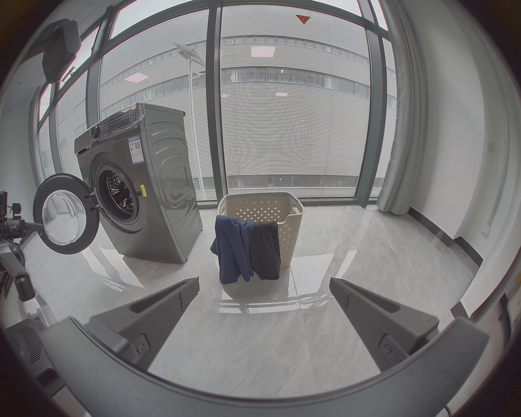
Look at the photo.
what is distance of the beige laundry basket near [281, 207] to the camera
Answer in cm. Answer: Roughly 81.5 centimeters.
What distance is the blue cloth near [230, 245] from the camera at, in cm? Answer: 55.9 centimeters or so.
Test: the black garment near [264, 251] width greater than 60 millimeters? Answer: yes
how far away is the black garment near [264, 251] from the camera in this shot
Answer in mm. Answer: Its depth is about 573 millimeters.
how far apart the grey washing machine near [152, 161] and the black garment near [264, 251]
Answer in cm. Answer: approx 61.0 centimeters
